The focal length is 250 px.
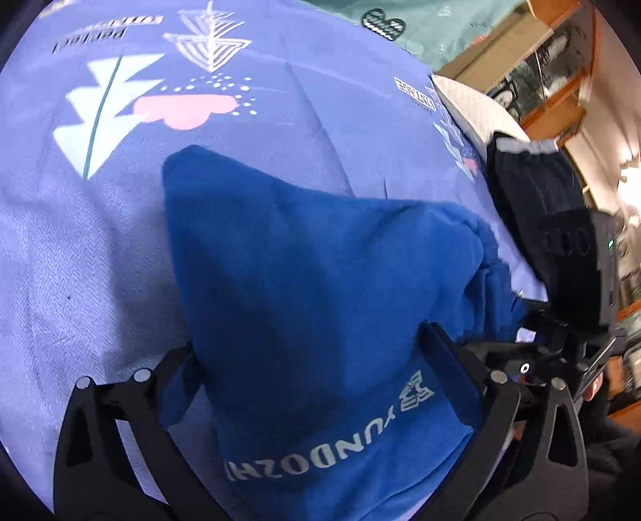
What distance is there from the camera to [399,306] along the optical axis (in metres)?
0.106

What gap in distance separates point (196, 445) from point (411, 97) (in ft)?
1.955

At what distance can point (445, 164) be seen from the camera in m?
0.362

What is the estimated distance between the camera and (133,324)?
0.087 meters

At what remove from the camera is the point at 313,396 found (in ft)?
0.280

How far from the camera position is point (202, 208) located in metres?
0.091

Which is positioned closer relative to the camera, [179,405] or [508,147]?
[179,405]

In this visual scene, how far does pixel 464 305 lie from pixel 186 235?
163 millimetres

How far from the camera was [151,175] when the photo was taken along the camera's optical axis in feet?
0.386

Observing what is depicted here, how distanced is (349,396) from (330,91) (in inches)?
11.86

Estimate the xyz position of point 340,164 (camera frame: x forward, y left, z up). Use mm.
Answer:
(205, -18, 79)

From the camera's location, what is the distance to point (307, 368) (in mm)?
87

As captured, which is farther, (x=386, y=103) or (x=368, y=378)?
(x=386, y=103)

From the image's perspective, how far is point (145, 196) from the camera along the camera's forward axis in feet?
0.367

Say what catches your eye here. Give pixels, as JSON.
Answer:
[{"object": "bed sheet", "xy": [100, 261]}]

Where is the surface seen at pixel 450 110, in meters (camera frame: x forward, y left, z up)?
(0.547, -0.371, 0.415)

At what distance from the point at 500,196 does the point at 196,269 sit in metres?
0.615

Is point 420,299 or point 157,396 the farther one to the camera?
point 420,299
